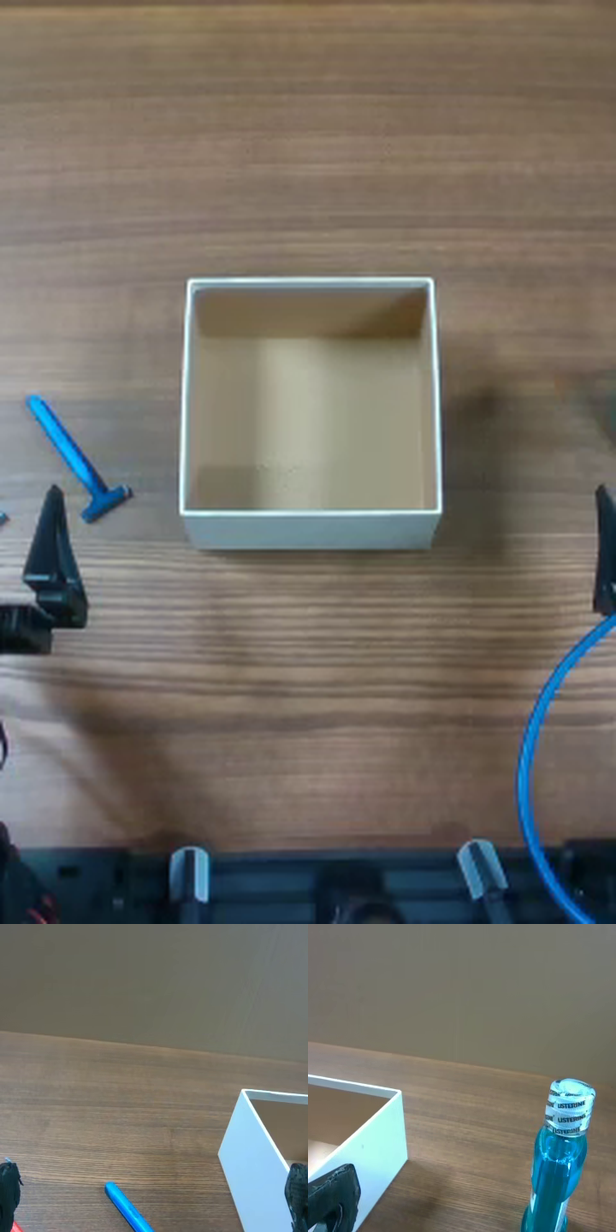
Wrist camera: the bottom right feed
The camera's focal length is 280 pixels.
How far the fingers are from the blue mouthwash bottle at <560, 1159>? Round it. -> around 0.10 m
